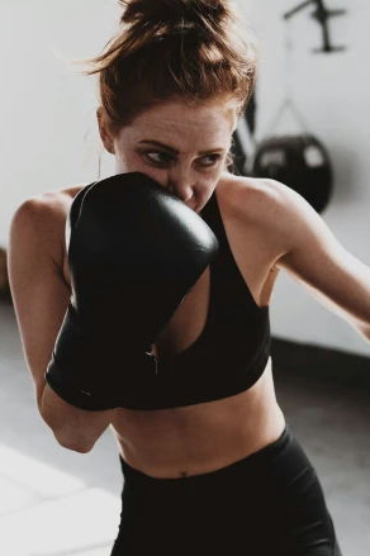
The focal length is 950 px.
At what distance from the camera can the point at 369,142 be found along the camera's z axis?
4253 mm

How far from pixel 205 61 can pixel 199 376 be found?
368mm

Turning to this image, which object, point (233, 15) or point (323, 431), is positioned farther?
point (323, 431)

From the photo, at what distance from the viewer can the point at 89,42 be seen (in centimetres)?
586

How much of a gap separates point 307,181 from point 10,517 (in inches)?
82.2

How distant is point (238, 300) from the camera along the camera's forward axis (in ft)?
3.75

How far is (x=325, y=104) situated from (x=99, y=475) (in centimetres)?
212

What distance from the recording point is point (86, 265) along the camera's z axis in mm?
1006

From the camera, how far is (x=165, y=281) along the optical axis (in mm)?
984

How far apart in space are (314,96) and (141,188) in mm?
3610

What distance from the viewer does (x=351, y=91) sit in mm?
4301

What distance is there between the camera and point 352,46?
4274 mm

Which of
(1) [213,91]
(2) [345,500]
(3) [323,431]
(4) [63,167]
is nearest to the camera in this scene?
(1) [213,91]

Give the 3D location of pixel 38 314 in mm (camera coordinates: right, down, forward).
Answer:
(-172, 43, 1135)

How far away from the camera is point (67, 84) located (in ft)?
20.0

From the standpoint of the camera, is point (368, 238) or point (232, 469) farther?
point (368, 238)

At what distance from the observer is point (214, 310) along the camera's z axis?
1.13 meters

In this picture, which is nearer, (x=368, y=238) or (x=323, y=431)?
(x=323, y=431)

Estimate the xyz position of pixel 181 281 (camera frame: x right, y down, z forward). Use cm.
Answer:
(0, 0, 99)

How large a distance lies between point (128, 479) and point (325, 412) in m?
2.80

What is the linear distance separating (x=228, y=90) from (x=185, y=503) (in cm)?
49

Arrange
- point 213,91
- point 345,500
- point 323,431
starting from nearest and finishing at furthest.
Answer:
point 213,91 < point 345,500 < point 323,431

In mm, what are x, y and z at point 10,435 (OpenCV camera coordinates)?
(-666, 602, 3705)
